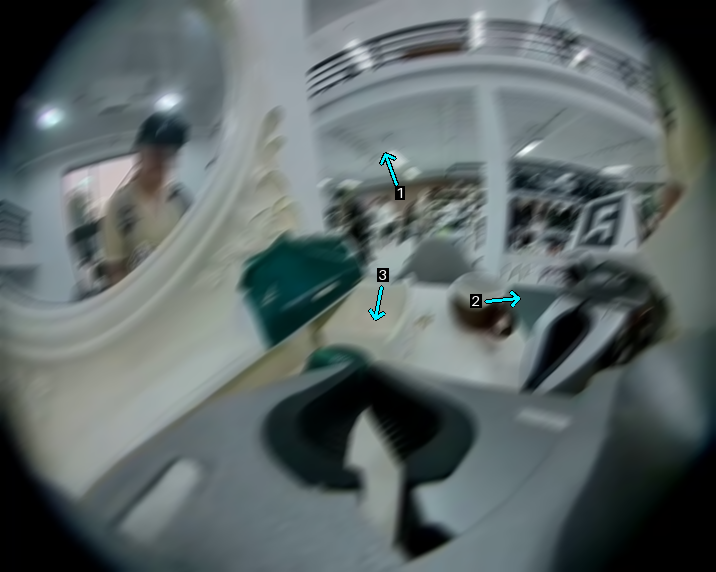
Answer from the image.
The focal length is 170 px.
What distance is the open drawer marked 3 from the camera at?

Somewhere near 31.8cm.

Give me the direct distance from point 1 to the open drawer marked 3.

Looks like 409.1cm.

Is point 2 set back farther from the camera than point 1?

Nope

